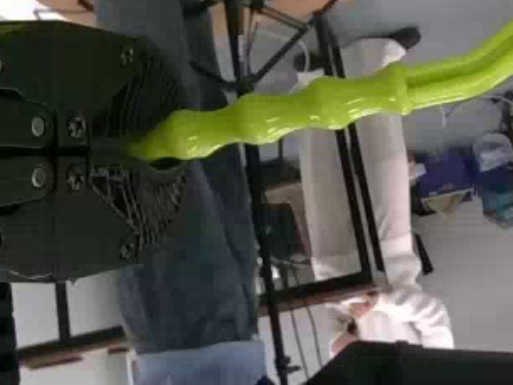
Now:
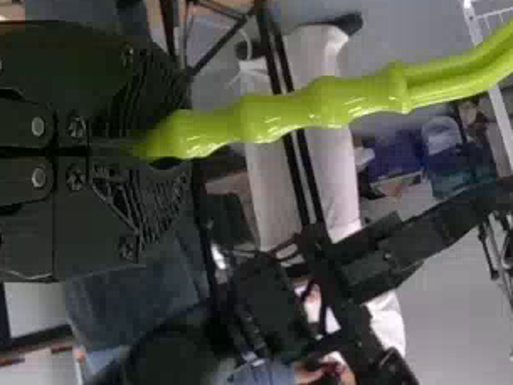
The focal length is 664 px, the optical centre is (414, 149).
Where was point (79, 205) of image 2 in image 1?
on the gripper
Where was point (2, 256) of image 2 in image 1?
on the gripper
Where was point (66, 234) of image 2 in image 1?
on the gripper
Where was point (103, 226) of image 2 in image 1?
on the gripper
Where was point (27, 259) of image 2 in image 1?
on the gripper
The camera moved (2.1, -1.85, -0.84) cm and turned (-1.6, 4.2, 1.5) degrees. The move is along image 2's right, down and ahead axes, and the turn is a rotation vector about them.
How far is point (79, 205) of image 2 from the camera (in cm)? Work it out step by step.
Match in image 1: it moves with the camera, so can't triangulate
Depth ~ 15.0 cm
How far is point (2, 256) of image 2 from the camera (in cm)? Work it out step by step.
Match in image 1: it moves with the camera, so can't triangulate
Depth ~ 13.1 cm
